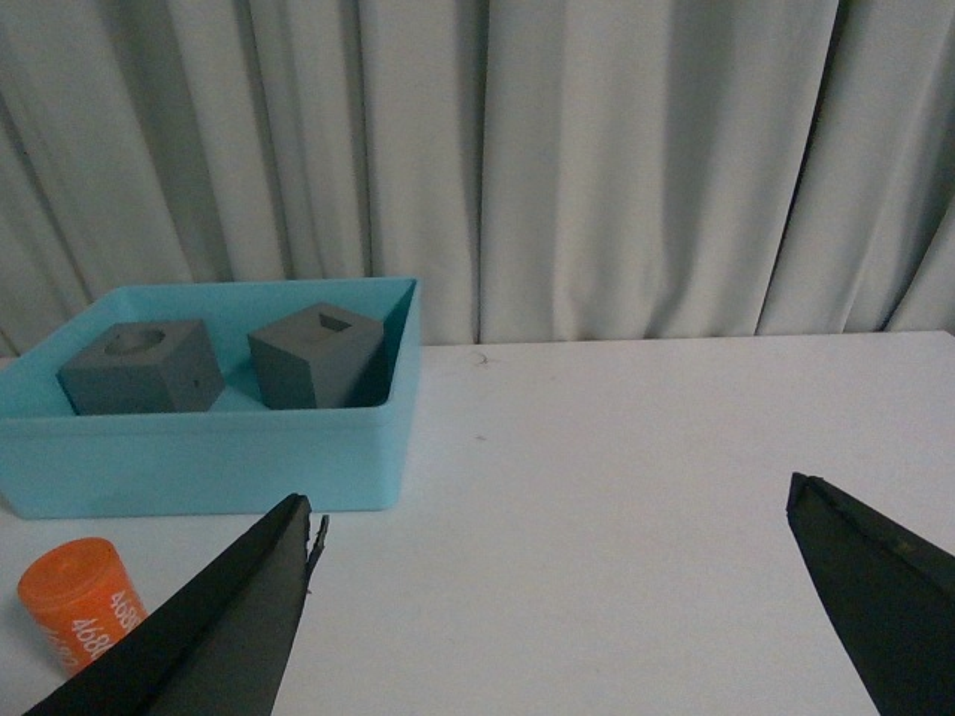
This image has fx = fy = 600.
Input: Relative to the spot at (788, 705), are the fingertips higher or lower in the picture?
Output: higher
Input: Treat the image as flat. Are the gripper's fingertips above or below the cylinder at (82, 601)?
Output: above
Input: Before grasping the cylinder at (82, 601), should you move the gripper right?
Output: no
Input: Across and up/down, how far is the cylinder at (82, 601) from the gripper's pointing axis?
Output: left: 8.6 inches, down: 7.6 inches
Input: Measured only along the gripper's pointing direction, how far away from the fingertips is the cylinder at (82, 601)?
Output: 5.1 inches
